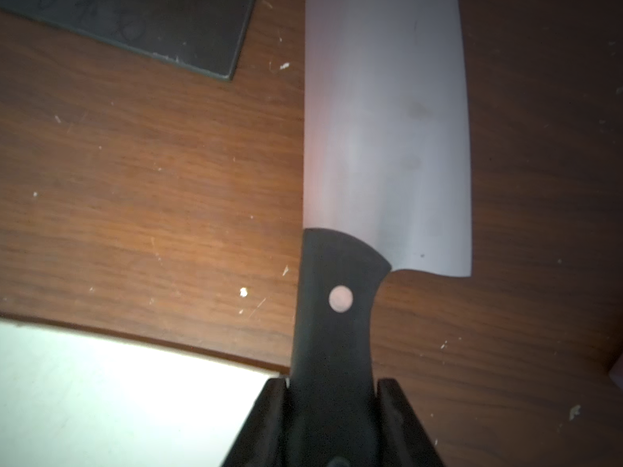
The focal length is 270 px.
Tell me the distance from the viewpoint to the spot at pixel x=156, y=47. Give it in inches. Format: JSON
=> {"value_in": 6.6}
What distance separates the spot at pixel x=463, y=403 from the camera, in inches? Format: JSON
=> {"value_in": 6.6}
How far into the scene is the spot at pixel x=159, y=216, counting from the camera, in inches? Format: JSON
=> {"value_in": 6.5}
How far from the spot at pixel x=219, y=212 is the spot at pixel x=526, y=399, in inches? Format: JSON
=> {"value_in": 8.9}
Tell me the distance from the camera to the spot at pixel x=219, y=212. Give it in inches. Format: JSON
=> {"value_in": 6.6}
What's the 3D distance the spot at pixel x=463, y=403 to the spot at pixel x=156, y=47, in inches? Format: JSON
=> {"value_in": 11.2}
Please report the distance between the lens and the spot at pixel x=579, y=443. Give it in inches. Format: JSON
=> {"value_in": 6.6}
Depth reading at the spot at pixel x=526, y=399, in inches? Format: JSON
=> {"value_in": 6.6}
